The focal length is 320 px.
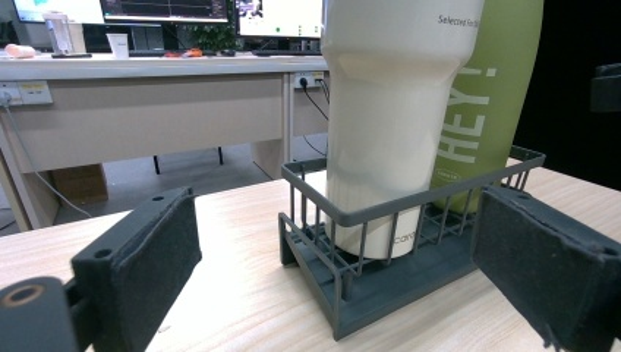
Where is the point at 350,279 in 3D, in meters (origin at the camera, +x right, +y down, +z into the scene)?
(0.030, 0.075, 0.229)

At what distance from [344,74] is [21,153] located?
1.504 meters

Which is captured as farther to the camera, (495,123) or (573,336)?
(495,123)

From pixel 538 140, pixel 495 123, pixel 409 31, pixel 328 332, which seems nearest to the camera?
pixel 409 31

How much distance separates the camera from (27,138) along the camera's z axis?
1.192m

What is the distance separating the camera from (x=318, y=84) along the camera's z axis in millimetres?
1679

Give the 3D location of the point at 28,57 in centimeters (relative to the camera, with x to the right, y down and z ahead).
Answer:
(-107.2, -44.8, 120.4)

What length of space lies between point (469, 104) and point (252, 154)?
6.868ft

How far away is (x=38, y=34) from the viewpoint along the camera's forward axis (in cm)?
320.6

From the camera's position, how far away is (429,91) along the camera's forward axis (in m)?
0.188

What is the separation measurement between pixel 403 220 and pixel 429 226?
115 mm

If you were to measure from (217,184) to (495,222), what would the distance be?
6.341 feet

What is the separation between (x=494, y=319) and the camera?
0.831 feet

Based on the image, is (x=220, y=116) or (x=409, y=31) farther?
(x=220, y=116)

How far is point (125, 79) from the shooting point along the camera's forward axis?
1.263 meters

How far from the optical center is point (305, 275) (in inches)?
11.33

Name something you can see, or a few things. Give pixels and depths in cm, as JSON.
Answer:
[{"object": "rack", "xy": [409, 201], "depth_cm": 21.0}]

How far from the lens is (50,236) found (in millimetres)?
330
